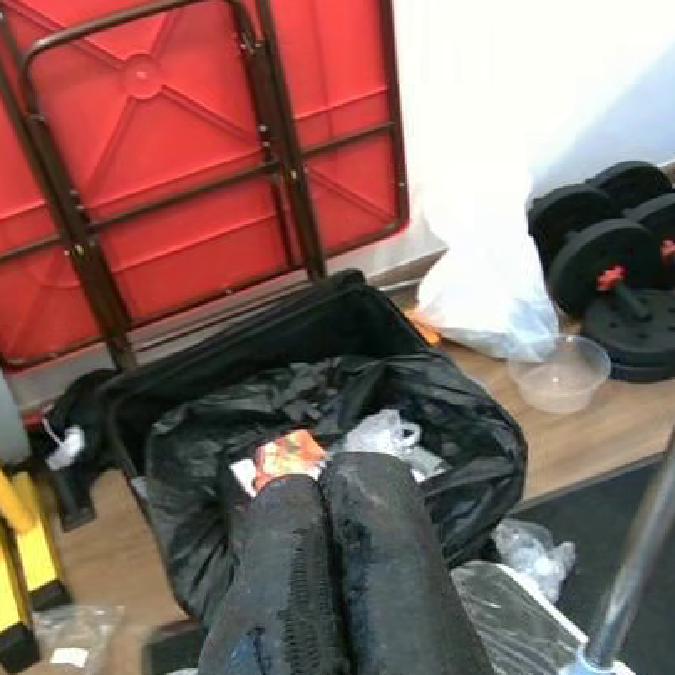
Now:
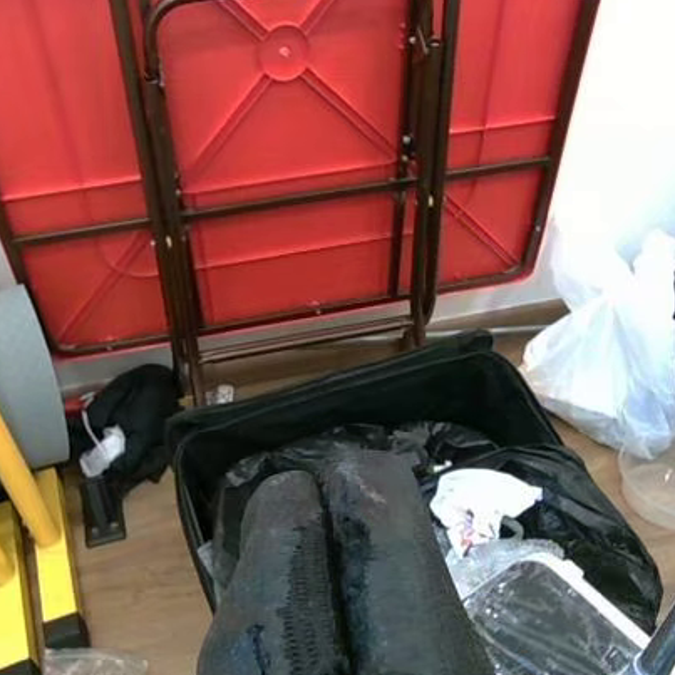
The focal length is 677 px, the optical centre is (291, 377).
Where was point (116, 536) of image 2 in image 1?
[87, 518]
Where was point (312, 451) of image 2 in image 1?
[225, 395]
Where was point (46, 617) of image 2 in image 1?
[31, 587]
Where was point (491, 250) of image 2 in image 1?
[368, 211]
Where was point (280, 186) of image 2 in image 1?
[167, 188]
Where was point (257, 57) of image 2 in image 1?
[120, 83]
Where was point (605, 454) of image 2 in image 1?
[501, 367]
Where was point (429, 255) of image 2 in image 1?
[307, 222]
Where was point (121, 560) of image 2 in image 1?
[94, 536]
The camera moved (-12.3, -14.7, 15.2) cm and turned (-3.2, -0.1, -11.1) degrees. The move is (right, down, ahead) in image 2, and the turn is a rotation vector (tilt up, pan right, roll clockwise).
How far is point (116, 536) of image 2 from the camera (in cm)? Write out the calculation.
Same point in image 1: (87, 518)
Lens distortion: small
Without the rotation = (87, 518) rotated by (3.2, 0.1, 11.1) degrees = (70, 438)
Shift in y = 438 - 536 = -98 px
Pixels from centre = 438 - 377 = 61 px
Depth = (focal length * move down - pixels from centre * move ahead) / shift = (677 * (-14.7) - 61 * 15.2) / (-98) = (-9951.9 - 927.2) / (-98) = -10879.1 / (-98) = 111.0 cm
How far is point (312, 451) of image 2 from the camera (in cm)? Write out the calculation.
Same point in image 1: (225, 395)
Lens distortion: small
Without the rotation = (225, 395) rotated by (3.2, 0.1, 11.1) degrees = (228, 344)
Shift in y = 344 - 451 = -107 px
Pixels from centre = 344 - 377 = -33 px
Depth = (focal length * move down - pixels from centre * move ahead) / shift = (677 * (-14.7) - (-33) * 15.2) / (-107) = (-9951.9 - (-501.6)) / (-107) = -9450.3 / (-107) = 88.3 cm
